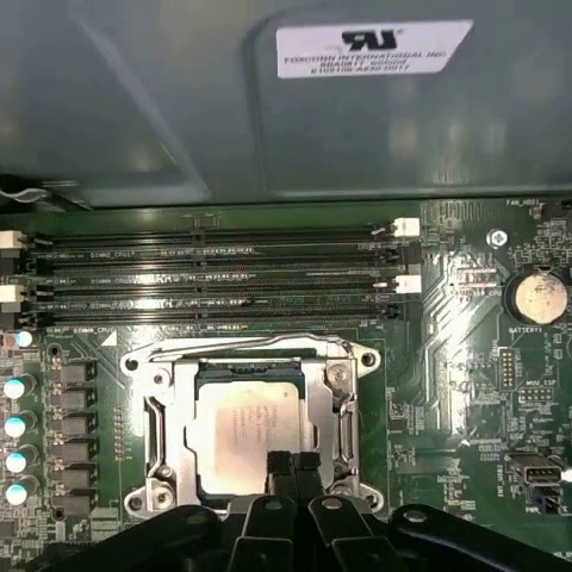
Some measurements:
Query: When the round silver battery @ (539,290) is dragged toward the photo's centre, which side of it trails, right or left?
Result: right
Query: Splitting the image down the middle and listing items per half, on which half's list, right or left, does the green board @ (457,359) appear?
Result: right
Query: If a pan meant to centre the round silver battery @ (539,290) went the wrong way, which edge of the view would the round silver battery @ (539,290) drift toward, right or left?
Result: right
